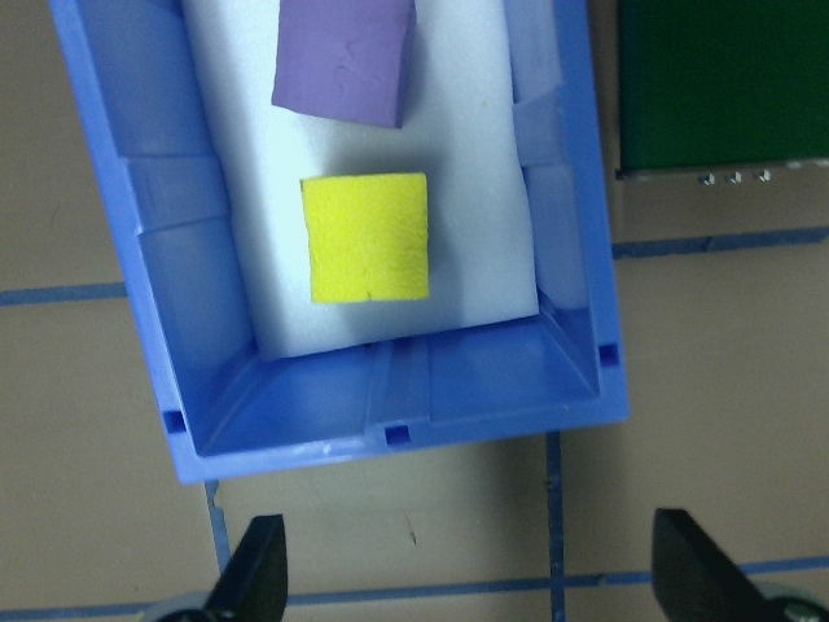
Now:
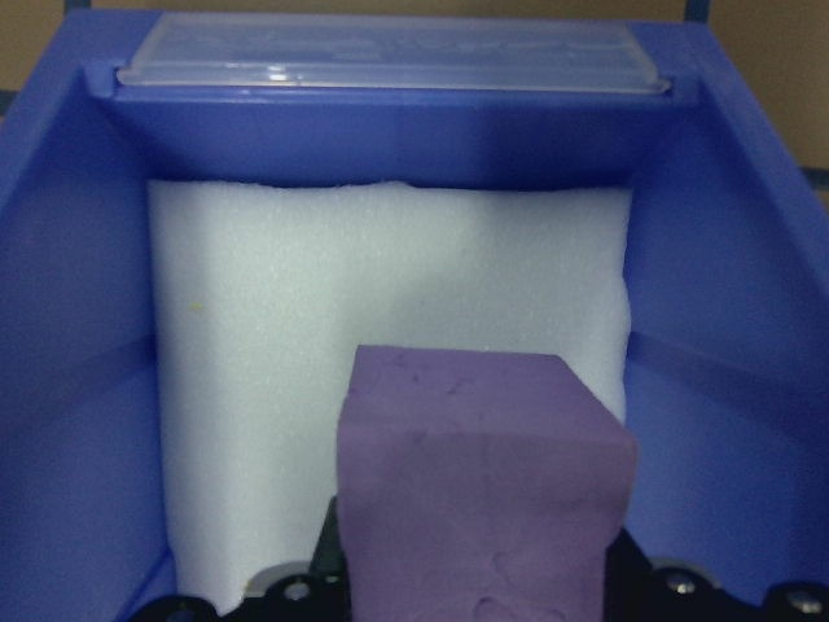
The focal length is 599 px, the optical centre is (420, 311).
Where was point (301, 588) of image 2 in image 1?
on the gripper
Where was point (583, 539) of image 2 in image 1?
on the gripper
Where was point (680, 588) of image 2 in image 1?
on the gripper
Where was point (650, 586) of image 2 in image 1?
on the gripper
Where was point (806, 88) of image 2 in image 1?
out of view
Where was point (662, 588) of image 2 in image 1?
on the gripper
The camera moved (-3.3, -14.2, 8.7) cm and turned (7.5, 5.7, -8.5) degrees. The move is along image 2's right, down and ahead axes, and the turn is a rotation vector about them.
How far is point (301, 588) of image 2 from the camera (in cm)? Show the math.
Match in image 1: it moves with the camera, so can't triangulate
Depth ≈ 11.0 cm
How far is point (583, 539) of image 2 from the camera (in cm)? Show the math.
Match in image 1: it moves with the camera, so can't triangulate
Depth ≈ 12.4 cm
